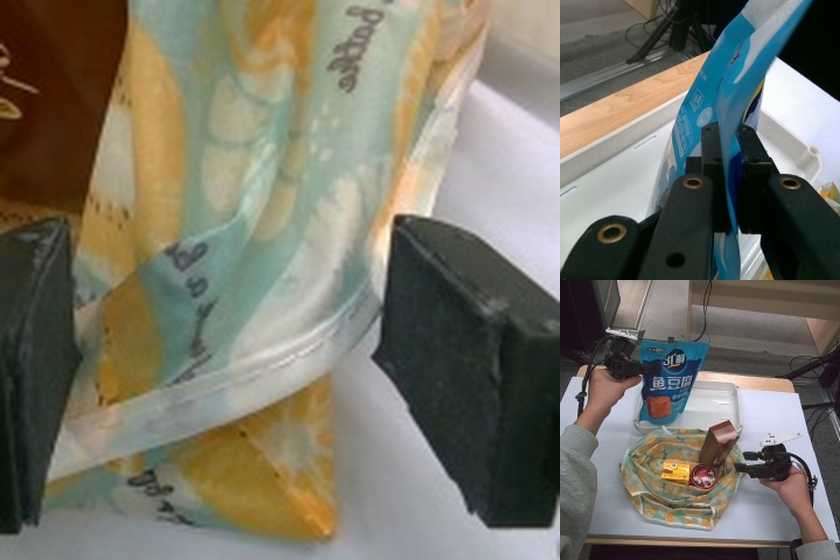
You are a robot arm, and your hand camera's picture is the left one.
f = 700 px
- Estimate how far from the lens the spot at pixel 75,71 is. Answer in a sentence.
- The distance from the camera to the spot at pixel 75,71 comes out to 4.0 inches.
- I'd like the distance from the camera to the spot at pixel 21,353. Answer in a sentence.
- The estimated depth of the spot at pixel 21,353 from the camera is 2.7 inches.
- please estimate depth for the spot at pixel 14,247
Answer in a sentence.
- The camera sees the spot at pixel 14,247 at a depth of 3.3 inches.
